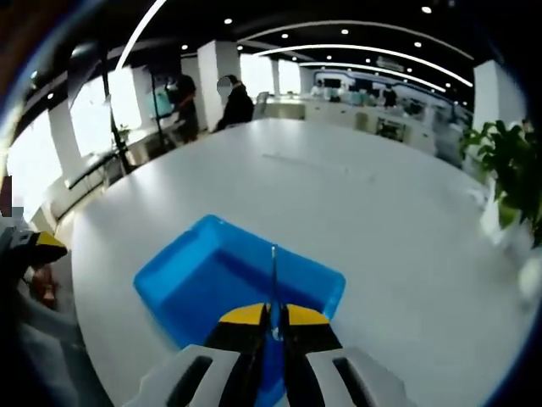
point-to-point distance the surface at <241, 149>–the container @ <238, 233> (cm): 43.9
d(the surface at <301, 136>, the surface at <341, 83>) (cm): 451.0
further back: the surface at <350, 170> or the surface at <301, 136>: surface at <301, 136>
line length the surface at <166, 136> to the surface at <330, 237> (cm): 222.4
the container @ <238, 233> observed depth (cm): 18.5
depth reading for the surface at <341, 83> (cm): 343.1
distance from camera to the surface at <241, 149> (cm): 54.9
